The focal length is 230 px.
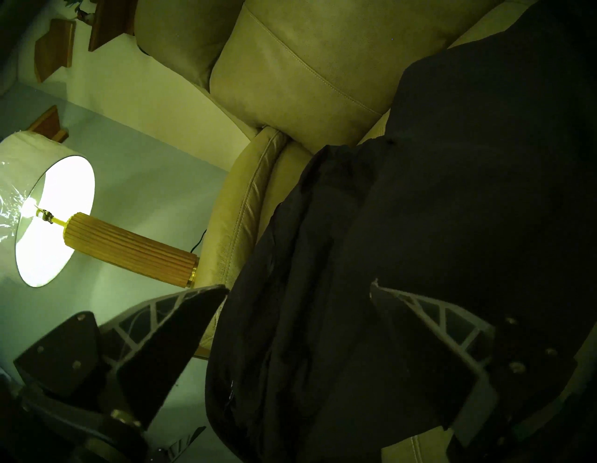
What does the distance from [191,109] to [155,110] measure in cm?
22.9

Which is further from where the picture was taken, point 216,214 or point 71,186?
point 71,186

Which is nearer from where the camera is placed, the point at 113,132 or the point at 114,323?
the point at 114,323

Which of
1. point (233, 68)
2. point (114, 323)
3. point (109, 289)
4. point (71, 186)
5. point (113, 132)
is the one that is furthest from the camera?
point (113, 132)

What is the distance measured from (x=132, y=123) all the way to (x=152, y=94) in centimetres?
29.5

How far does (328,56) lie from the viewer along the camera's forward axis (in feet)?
1.108

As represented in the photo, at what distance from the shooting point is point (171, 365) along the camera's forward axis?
74 millimetres

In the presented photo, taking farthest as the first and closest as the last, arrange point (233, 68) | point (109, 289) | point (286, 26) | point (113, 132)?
point (113, 132) → point (109, 289) → point (233, 68) → point (286, 26)

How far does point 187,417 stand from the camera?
79.9cm

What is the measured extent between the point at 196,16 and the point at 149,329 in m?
0.586

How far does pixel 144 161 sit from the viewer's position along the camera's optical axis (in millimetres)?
1209

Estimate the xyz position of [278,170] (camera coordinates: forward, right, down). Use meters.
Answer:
(0.448, -0.034, -0.112)

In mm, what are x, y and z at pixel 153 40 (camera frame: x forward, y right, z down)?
(434, -334, -440)

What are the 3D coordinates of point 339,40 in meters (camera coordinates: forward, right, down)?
(0.315, 0.068, -0.290)

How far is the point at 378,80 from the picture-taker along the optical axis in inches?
13.81

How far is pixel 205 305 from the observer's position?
98 millimetres

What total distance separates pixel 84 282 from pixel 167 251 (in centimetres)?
53.0

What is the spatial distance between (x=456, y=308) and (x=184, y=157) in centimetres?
155.7

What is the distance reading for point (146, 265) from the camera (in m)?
0.664

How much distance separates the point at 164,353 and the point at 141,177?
1392mm

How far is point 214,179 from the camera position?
1.402m

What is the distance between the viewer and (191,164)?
136.2 cm

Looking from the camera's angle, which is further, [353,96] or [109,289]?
[109,289]
